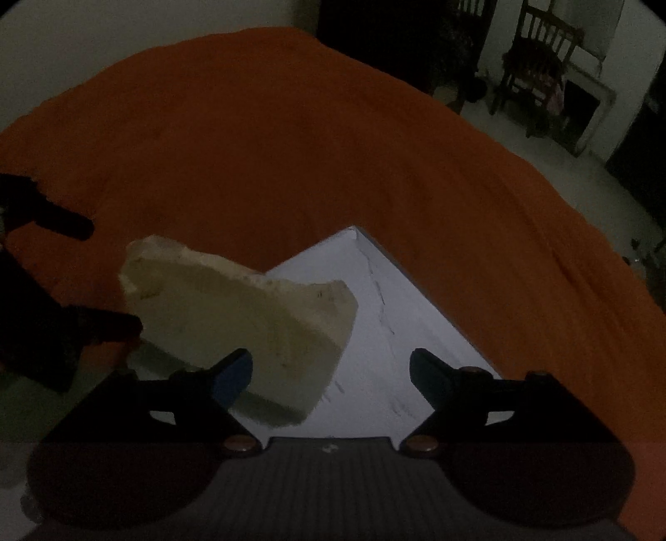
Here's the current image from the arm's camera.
Depth to the point at (392, 527), please. Answer: 3.4 centimeters
camera to the point at (338, 522) distance pls Answer: 3.5 centimeters
Estimate the distance from the camera to the point at (494, 497). Answer: 3.7 centimeters
What is the depth value of the point at (434, 479)? Answer: 4.4 centimeters
